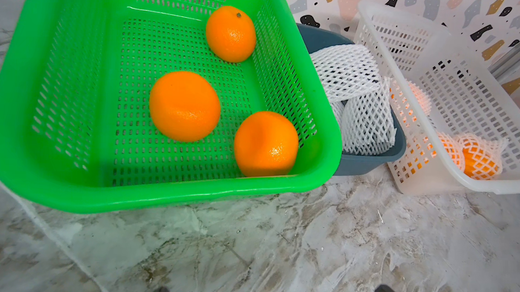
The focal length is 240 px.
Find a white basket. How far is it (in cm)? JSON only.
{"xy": [415, 49], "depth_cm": 50.0}
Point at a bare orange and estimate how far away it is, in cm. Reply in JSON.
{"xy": [183, 97], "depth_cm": 23.6}
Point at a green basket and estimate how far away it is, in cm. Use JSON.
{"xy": [120, 5], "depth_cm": 33.8}
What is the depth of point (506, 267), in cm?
36.4
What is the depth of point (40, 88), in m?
0.179
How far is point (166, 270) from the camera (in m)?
0.219
